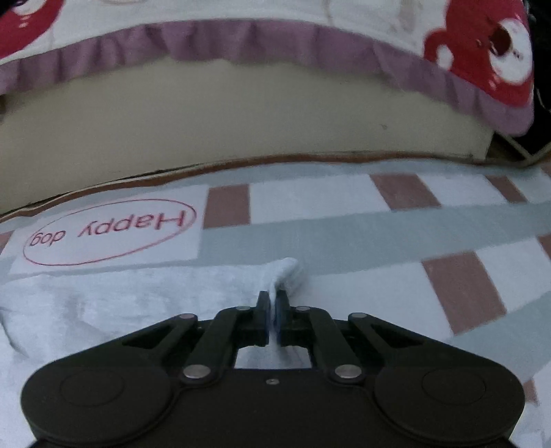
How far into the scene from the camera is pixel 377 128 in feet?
0.923

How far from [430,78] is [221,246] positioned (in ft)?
0.976

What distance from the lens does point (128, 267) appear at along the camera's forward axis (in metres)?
0.195

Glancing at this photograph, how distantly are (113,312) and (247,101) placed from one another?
0.241 meters

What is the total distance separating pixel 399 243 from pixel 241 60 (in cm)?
22.9

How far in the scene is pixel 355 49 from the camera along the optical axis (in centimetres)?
18.7

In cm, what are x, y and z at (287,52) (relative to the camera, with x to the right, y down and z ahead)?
(1.5, -17.6, 19.6)

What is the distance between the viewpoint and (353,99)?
25.3 cm

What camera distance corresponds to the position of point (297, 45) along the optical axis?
0.186 meters

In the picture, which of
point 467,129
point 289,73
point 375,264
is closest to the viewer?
point 375,264

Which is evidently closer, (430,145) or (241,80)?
(241,80)

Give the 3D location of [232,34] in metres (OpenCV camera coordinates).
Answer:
(-0.036, -0.194, 0.184)

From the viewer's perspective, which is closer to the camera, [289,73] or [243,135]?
[289,73]

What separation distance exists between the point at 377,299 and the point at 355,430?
0.139 m

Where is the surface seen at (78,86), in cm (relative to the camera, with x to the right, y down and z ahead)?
(-22.9, -18.2, 19.7)

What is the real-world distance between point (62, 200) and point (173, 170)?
18.7 cm

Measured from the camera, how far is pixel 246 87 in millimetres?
239

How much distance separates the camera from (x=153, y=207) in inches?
9.86

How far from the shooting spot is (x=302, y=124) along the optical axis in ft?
0.906

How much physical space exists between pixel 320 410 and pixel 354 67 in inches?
10.54

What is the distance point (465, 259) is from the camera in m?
0.180

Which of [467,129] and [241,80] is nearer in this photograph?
[241,80]

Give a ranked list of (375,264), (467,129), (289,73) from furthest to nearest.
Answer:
(467,129)
(289,73)
(375,264)
